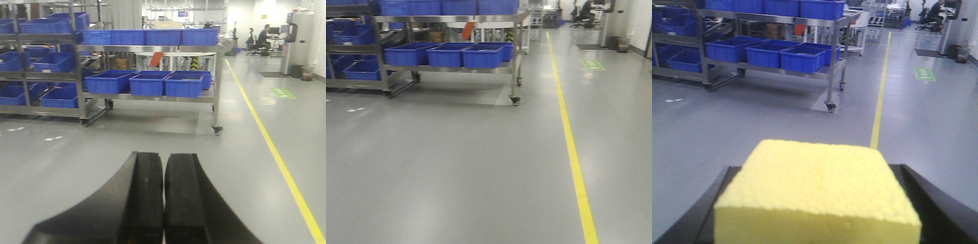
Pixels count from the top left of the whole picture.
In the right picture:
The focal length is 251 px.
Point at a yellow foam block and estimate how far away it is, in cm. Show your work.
Pixel: (820, 188)
Edges: (724, 191), (904, 191)
Apparent size = 904 - 724 = 180 px
Real size ≈ 5.9 cm
Distance = focal length · real size / apparent size = 251 · 5.9 / 180 = 8.2 cm
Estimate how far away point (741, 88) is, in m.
3.022
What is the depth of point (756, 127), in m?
2.130
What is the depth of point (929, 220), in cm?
9.0
